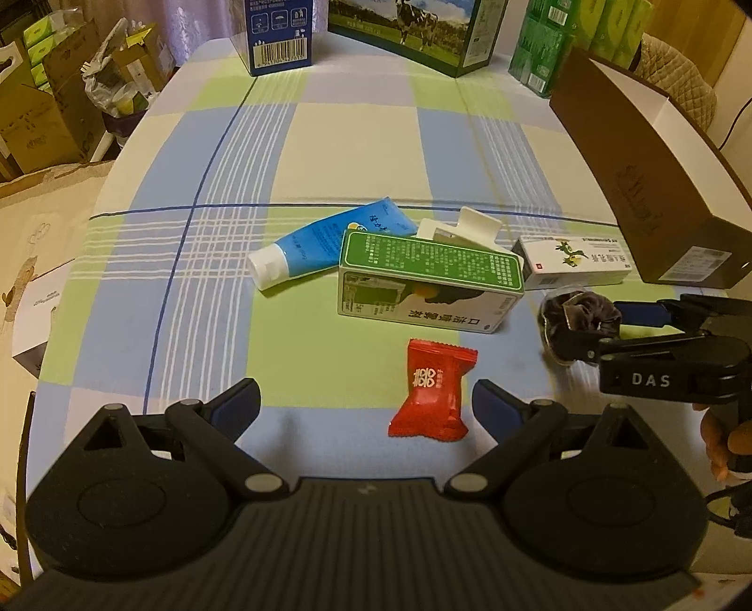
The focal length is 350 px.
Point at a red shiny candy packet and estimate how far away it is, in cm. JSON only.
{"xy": [437, 368], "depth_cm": 21.3}
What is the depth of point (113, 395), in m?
0.199
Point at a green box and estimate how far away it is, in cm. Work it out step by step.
Pixel: (411, 281)
Opposite edges: (339, 271), (522, 294)
Apparent span = √((522 - 339)² + (294 - 271)²) = 184 px
True span ≈ 11.4 cm
Distance = focal length · true span / apparent span = 350 · 11.4 / 184 = 21.7 cm
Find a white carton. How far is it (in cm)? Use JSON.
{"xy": [557, 262], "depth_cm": 26.0}
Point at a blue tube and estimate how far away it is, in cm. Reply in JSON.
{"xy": [311, 249], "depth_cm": 25.3}
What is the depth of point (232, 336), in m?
0.234
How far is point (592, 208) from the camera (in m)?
0.340
